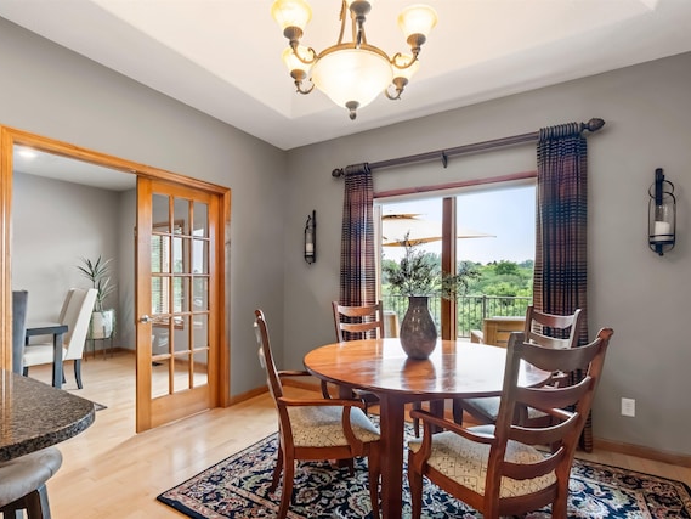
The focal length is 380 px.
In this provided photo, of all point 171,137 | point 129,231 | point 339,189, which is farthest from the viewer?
point 129,231

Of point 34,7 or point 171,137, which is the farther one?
point 171,137

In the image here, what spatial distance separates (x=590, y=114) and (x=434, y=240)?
1.48 metres

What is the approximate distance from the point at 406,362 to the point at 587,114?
224 cm

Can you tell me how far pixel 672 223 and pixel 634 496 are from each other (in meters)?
1.64

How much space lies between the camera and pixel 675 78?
244 cm

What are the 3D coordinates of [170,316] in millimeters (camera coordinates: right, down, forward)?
(-1454, 476, 3185)

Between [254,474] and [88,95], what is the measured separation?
2.68m

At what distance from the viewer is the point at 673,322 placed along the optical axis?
95.1 inches

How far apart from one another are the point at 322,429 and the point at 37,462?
1.11 metres

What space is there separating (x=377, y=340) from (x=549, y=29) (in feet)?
7.40

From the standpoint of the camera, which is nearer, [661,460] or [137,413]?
[661,460]

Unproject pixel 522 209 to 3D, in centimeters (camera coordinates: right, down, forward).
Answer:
(151, -42, 320)

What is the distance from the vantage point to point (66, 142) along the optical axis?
245 centimetres

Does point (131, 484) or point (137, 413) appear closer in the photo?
point (131, 484)

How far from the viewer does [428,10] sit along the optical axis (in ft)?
5.58

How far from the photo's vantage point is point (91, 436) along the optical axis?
9.27 feet

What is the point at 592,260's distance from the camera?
267 cm

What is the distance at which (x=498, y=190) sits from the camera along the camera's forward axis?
3.07 metres

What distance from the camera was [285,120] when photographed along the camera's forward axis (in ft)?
11.4

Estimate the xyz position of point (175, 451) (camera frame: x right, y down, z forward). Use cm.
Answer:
(-116, 131, 260)

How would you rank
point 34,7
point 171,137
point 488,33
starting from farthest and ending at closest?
point 171,137, point 488,33, point 34,7

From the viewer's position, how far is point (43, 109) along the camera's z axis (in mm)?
2355
